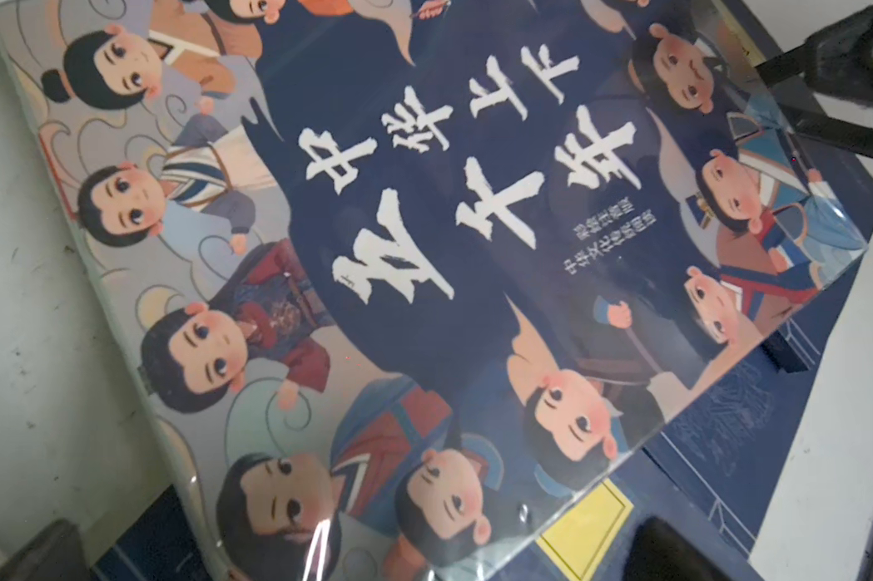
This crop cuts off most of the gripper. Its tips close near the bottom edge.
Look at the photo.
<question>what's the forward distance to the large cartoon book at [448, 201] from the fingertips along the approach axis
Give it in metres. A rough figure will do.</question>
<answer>0.08</answer>
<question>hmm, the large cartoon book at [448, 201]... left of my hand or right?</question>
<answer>right</answer>
